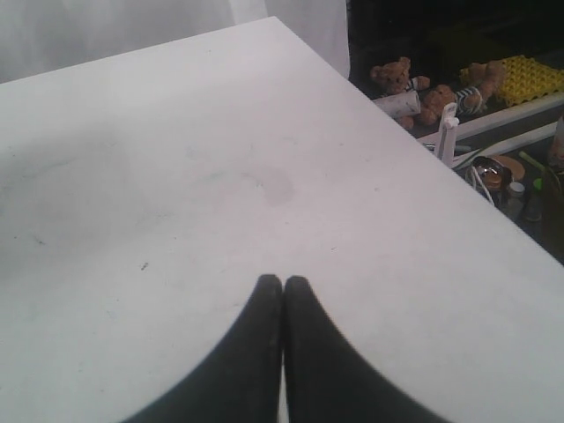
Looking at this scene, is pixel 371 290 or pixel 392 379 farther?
pixel 371 290

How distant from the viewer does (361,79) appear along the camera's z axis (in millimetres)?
1856

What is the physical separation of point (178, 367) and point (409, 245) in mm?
178

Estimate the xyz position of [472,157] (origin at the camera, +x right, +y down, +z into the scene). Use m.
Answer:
(0.644, -0.120, 1.465)

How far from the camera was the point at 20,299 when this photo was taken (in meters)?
0.322

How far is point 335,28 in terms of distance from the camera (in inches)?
32.36

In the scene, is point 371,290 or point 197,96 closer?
point 371,290

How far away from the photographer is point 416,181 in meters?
0.369

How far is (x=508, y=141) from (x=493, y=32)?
35.44 inches

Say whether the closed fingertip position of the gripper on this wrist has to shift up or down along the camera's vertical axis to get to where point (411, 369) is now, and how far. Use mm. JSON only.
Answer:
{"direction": "down", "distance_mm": 68}

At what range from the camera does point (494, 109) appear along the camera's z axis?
169.6cm

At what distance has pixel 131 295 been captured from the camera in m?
0.312

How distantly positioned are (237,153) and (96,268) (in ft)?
0.553

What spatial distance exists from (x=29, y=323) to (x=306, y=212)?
0.215 meters

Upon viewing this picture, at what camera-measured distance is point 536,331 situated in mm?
257

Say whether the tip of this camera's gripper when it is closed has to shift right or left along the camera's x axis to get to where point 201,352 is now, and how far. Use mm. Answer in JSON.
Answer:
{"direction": "left", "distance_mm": 49}

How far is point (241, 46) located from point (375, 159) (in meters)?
0.338

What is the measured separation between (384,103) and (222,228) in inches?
56.65

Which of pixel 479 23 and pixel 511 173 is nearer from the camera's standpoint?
pixel 511 173

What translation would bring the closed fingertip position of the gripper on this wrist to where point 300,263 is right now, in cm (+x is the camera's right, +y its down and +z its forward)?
(1.5, 2.0, 19.5)

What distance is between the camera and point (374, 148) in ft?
1.352

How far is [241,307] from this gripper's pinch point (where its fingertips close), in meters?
0.181

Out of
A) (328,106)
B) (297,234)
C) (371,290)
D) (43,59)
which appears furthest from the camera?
(43,59)

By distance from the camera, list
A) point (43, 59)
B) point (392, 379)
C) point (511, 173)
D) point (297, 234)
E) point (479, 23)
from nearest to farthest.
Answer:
1. point (392, 379)
2. point (297, 234)
3. point (43, 59)
4. point (511, 173)
5. point (479, 23)

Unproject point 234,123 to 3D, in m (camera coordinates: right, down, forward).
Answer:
(-0.050, -0.076, 0.477)

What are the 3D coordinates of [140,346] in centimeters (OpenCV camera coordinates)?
(-9.0, 9.9, 28.1)

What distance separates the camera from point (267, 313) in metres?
0.094
